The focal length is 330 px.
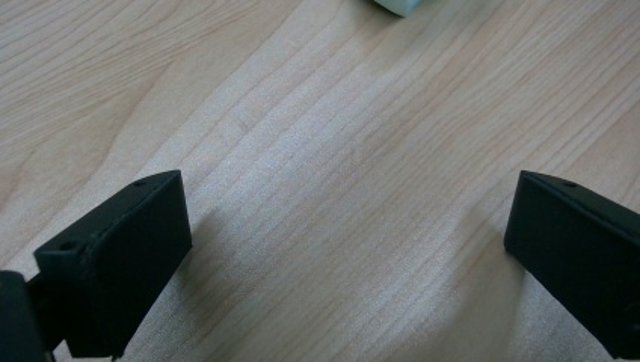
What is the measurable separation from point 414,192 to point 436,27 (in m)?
0.073

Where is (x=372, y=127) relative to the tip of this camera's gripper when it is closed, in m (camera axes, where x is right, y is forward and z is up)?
(0.008, 0.000, 0.020)

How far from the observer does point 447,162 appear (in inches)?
4.18

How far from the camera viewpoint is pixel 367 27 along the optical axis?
0.430 ft

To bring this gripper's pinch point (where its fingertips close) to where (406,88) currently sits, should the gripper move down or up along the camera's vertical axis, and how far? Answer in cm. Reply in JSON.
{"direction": "up", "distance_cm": 3.6}

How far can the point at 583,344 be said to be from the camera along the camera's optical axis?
8.5cm

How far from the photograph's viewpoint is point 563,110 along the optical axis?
4.50 inches

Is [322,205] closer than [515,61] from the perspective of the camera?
Yes

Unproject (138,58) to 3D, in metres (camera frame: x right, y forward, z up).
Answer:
(-0.070, 0.125, 0.047)

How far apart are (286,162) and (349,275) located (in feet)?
0.133

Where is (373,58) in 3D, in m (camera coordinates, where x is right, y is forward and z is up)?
(0.020, 0.124, 0.047)

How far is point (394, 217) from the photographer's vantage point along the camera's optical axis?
99 millimetres

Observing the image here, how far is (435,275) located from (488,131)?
5.3 cm

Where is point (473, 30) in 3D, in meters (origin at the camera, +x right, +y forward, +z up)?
(0.061, 0.130, 0.060)

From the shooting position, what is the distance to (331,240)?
9.6 cm

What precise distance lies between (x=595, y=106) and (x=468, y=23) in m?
0.055

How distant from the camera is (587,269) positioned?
0.211ft

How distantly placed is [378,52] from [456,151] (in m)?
0.049

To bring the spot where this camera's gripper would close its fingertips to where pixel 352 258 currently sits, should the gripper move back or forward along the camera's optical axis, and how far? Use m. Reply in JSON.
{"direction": "back", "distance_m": 0.018}

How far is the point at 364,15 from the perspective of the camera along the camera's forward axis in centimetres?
13.4

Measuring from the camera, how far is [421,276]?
92 mm

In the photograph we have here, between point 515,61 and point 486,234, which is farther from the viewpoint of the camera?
point 515,61

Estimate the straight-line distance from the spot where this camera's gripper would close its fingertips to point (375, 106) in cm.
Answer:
3.0

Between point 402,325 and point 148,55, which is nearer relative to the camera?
point 402,325
